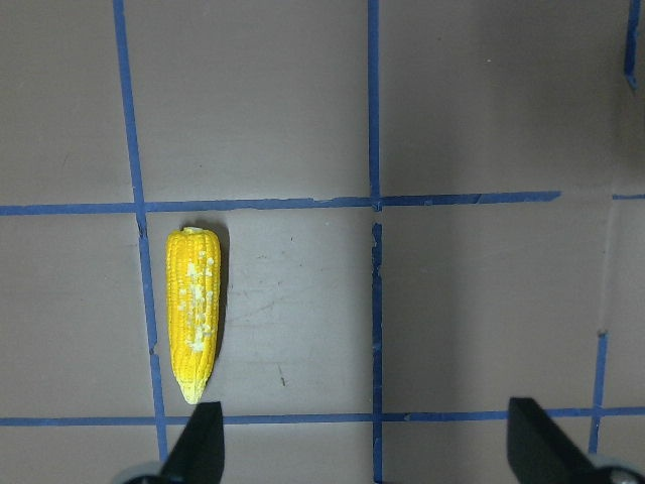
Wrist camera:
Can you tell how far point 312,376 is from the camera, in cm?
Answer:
51.2
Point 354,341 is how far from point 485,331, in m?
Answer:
0.140
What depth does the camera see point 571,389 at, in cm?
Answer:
51.0
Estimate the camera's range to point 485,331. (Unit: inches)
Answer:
19.6
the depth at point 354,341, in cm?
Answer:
50.3
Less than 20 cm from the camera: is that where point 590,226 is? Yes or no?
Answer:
no
